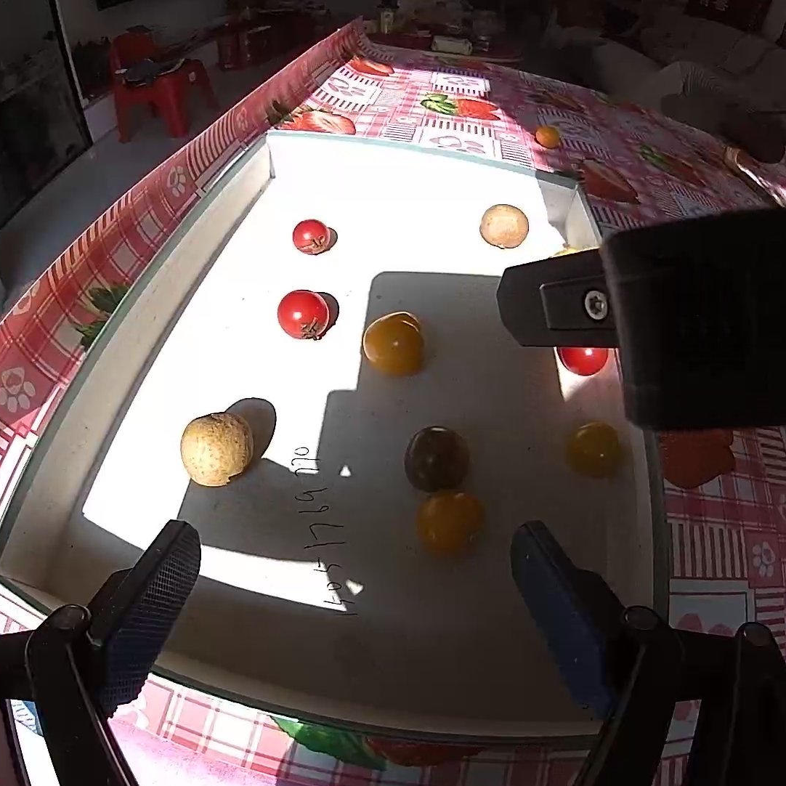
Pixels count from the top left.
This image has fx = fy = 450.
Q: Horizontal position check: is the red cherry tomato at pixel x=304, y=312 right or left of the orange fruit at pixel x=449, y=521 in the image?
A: Left
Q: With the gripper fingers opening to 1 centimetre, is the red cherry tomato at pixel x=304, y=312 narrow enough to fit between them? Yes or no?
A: No
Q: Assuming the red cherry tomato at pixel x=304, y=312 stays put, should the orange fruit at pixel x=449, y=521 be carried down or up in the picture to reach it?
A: Up
